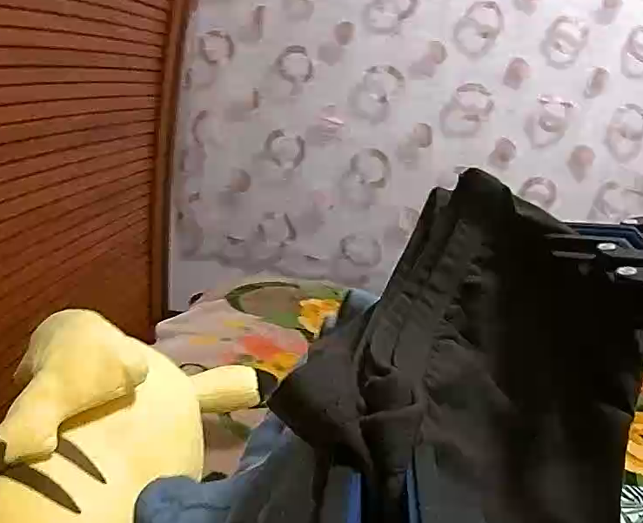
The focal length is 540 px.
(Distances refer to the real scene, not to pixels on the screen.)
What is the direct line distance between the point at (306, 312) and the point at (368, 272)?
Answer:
86.8 cm
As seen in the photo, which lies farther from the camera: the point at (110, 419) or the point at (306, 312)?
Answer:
The point at (306, 312)
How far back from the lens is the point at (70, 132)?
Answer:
72.1 cm
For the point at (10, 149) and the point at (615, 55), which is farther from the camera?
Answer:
The point at (615, 55)
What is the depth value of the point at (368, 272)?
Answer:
199.4 cm
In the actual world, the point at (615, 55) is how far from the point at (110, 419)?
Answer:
192.0 cm
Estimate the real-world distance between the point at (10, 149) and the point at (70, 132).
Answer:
13.9 cm
